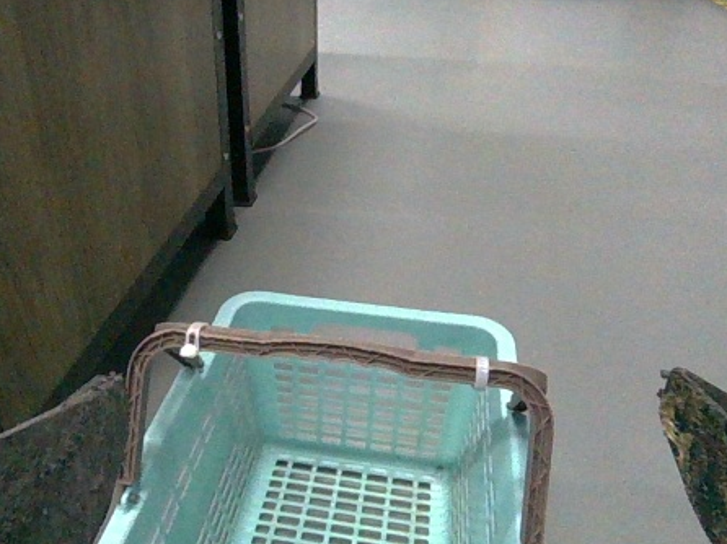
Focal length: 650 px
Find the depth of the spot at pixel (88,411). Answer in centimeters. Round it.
8 centimeters.
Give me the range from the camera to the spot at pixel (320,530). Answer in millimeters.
649 millimeters.
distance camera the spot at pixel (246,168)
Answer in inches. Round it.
43 inches.
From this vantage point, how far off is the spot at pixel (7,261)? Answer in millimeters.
495 millimeters.
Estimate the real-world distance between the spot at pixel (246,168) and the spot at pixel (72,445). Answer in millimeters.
1045 millimeters.
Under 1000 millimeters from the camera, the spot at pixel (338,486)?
Yes.
